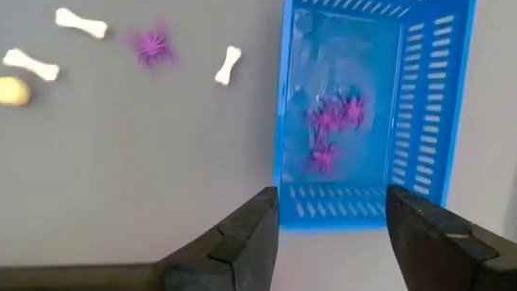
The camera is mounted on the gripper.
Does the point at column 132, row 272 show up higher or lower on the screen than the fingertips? lower
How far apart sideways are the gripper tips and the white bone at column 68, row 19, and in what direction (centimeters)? 14.6 centimeters to the left
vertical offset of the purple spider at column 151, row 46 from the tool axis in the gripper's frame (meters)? 0.049 meters up
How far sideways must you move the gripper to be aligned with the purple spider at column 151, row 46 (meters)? 0.105 meters to the left
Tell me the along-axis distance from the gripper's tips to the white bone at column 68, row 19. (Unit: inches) 3.8 inches
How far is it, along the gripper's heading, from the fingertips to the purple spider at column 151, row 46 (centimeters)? 10.6 centimeters
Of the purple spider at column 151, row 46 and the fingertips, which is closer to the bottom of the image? the fingertips
